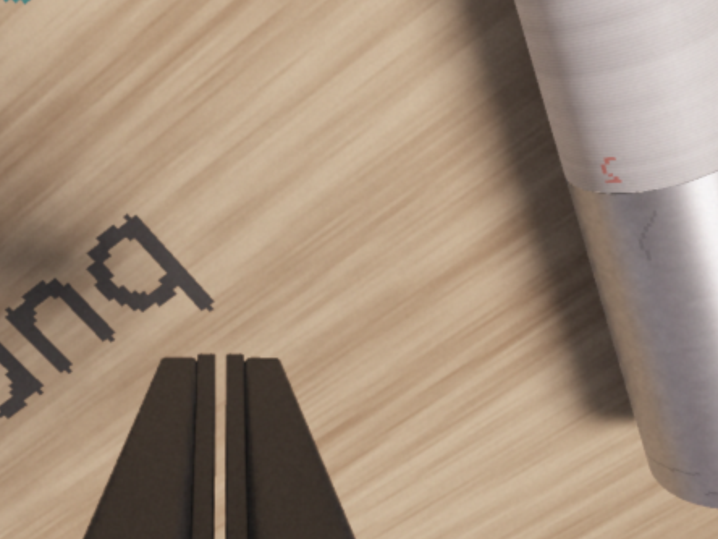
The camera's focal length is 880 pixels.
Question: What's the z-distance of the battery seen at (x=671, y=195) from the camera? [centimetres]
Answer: about 9.0 centimetres

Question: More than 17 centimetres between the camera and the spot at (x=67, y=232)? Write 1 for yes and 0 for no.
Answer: 0

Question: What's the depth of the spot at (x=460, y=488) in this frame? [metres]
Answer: about 0.125 metres

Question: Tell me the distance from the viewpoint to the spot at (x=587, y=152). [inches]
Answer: about 3.6 inches

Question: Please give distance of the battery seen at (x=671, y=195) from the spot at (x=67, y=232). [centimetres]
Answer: about 6.6 centimetres

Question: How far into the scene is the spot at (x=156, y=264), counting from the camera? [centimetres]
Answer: about 10.7 centimetres

